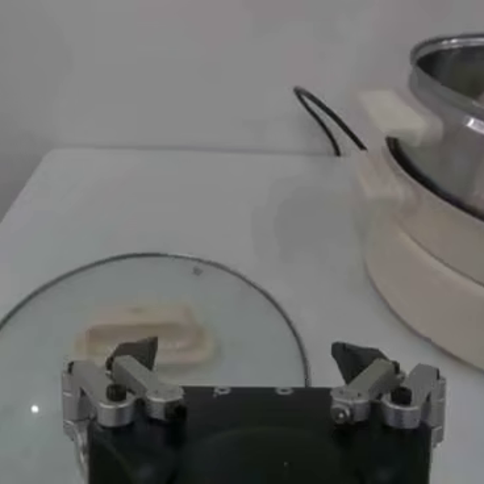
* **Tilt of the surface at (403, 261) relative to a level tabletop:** 89 degrees
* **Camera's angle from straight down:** 50 degrees
